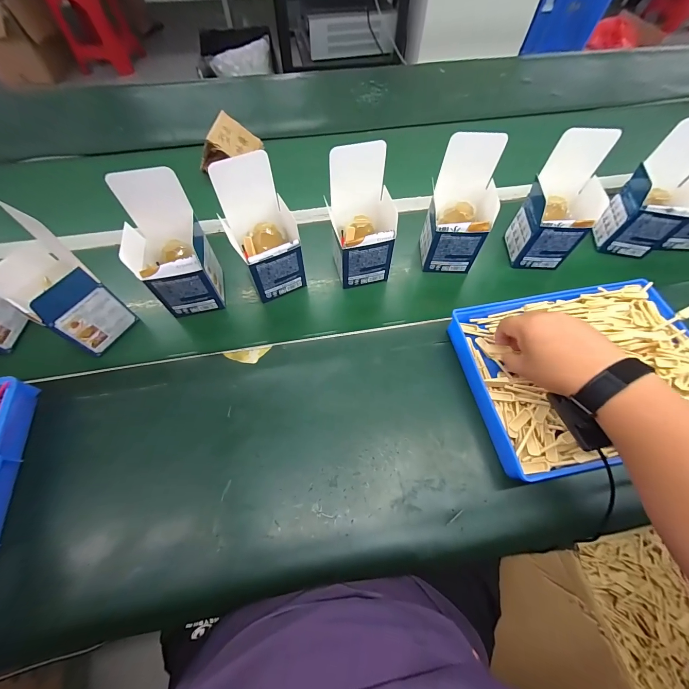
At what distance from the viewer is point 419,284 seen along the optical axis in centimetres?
57.7

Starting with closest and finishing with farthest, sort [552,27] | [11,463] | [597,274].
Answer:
1. [11,463]
2. [597,274]
3. [552,27]

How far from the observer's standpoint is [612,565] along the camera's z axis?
66.0 centimetres

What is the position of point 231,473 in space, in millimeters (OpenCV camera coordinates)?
(-140, 161, 373)

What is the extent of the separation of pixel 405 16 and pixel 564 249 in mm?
1974

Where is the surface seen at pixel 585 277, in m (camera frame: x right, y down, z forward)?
(0.475, -0.131, 0.589)

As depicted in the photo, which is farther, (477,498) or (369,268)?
(369,268)

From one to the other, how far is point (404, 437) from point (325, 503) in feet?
0.42

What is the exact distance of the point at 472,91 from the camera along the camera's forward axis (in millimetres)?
782

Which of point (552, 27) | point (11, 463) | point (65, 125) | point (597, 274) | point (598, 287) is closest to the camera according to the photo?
point (11, 463)

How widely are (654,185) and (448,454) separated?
57.9 centimetres

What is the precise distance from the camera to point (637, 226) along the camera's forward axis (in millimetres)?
499

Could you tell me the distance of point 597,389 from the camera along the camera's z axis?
0.934 feet

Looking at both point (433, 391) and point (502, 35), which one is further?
point (502, 35)

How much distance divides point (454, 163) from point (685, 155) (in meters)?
0.38

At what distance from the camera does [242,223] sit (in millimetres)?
445

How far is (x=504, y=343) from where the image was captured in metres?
0.41

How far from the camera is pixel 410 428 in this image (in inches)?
15.78

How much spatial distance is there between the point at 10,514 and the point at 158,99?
1.01 metres

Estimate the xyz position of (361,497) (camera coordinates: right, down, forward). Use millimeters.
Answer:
(20, 183, 358)

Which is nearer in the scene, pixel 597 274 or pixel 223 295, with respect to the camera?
pixel 223 295

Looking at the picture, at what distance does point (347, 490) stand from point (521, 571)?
37.1cm

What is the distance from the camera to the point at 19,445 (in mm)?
363
